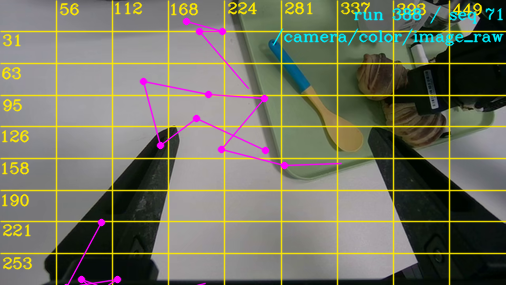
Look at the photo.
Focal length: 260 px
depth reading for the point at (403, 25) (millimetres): 322
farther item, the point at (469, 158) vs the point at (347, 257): point at (469, 158)
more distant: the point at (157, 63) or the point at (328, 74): point at (328, 74)
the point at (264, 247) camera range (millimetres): 294
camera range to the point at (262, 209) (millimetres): 303
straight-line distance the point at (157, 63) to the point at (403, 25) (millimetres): 315
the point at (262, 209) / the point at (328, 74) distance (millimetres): 209
